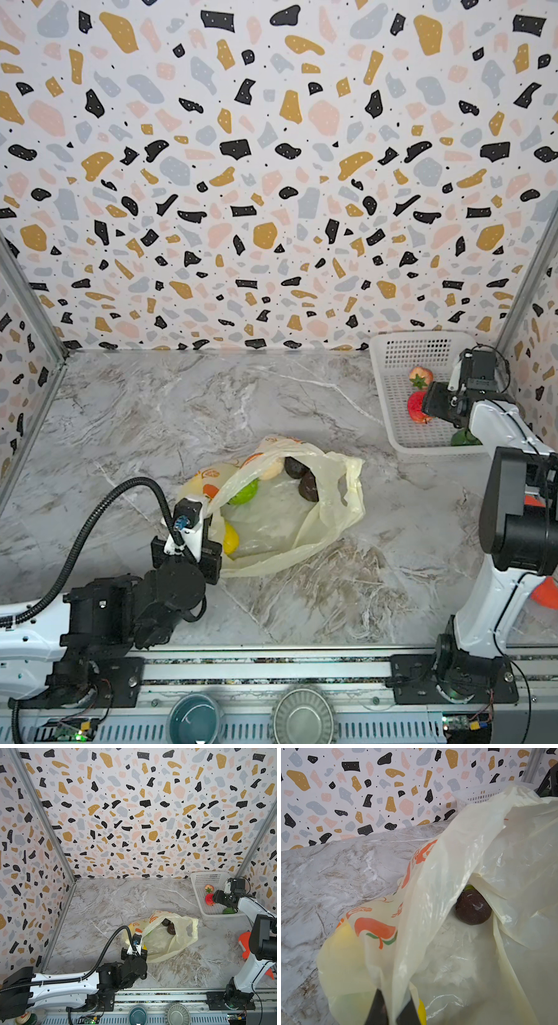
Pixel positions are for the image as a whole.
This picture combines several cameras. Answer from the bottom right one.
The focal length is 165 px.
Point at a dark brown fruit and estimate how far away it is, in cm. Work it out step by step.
Location: (474, 908)
Opposite edges: (459, 920), (482, 896)
Apparent size = √((482 - 459)² + (920 - 896)²) = 33 px
True size ≈ 5.6 cm
Depth = focal length × true size / apparent size = 165 × 5.6 / 33 = 28.0 cm
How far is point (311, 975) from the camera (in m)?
0.269
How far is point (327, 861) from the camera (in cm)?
50.1
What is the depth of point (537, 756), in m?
0.611
